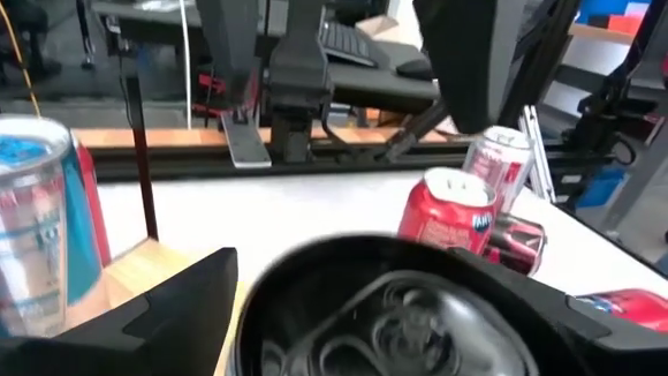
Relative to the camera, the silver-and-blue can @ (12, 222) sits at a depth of 5.2 in.
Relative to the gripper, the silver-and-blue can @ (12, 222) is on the left.
